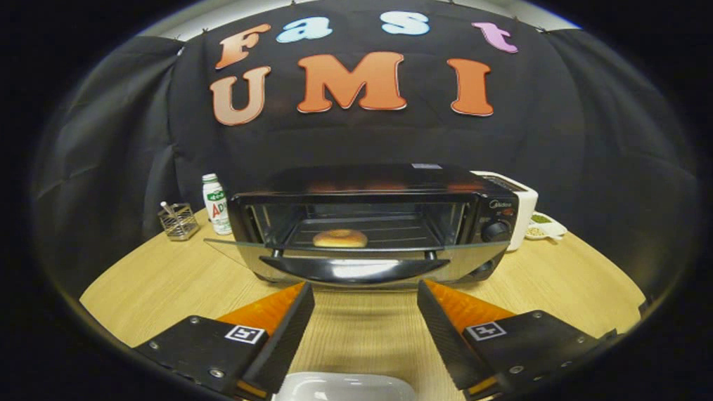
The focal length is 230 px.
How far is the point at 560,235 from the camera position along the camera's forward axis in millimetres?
434

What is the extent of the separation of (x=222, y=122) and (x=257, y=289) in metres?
0.79

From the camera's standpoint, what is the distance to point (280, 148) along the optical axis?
799mm

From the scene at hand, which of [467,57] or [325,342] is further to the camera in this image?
[467,57]

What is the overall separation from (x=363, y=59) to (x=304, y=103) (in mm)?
267

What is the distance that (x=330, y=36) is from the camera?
59.1cm

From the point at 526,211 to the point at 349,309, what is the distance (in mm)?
374

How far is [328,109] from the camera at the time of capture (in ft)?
2.38

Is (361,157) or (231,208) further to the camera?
(361,157)

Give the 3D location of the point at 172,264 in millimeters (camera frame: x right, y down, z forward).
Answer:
(-423, 163, 379)

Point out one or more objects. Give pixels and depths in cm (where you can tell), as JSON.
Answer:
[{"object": "black toaster oven", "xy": [373, 220]}, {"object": "small dish", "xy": [545, 227], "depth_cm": 48.3}, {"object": "round golden bun", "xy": [341, 239]}, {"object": "white bottle", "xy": [216, 204], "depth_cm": 50.9}, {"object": "white appliance", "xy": [524, 208], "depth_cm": 35.1}, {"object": "small wire basket", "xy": [178, 220]}]

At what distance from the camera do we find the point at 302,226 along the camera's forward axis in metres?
0.43

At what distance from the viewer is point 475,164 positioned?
2.469 ft

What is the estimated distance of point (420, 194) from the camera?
24.3 cm

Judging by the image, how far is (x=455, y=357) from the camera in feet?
0.22

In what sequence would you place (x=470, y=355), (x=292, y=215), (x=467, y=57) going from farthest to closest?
(x=467, y=57) → (x=292, y=215) → (x=470, y=355)

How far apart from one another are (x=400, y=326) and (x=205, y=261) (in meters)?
0.42

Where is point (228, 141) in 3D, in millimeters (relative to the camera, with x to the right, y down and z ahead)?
(-518, -275, 798)
